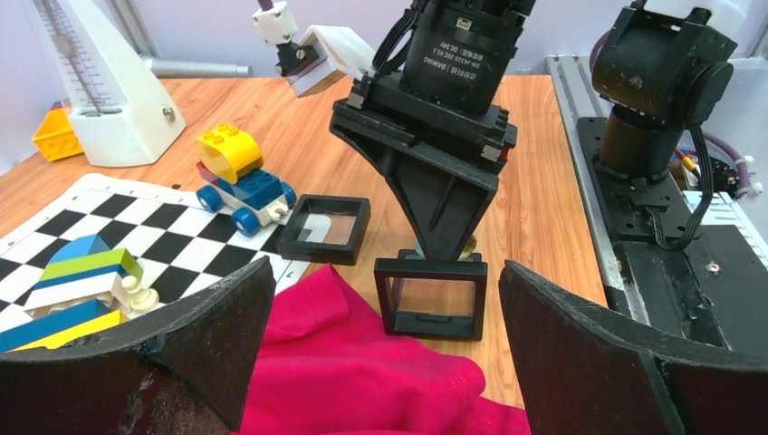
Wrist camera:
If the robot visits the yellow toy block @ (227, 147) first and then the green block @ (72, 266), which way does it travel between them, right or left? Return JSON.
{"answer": "left"}

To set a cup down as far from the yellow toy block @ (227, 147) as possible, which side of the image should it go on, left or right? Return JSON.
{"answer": "right"}

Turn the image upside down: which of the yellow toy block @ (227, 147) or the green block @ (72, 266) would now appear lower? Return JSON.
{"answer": "the yellow toy block"}

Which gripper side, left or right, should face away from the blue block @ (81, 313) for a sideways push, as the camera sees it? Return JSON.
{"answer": "right"}

